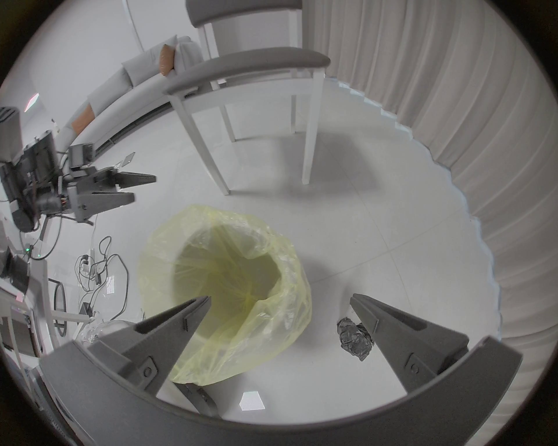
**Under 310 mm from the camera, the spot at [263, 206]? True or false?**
False.

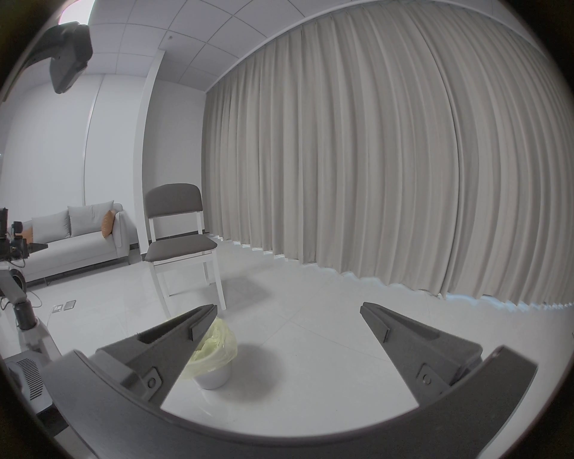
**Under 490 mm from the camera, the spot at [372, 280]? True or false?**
False.

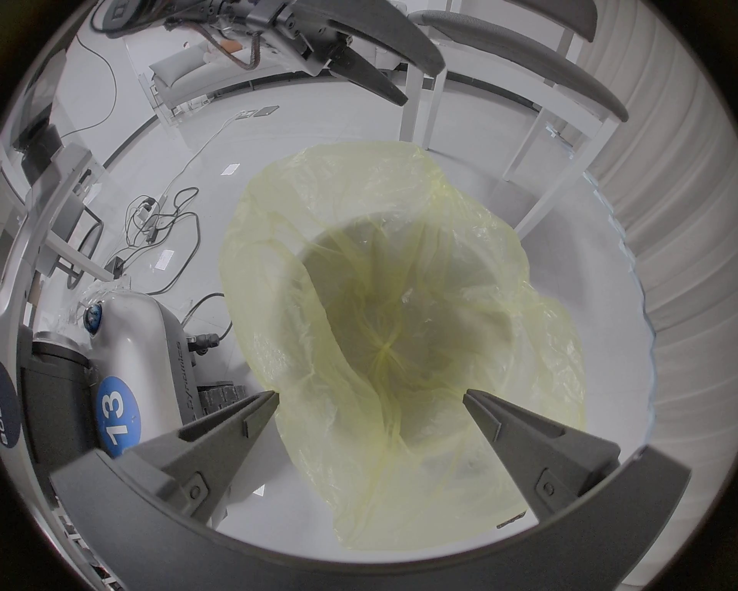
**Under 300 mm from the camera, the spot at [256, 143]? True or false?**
False.

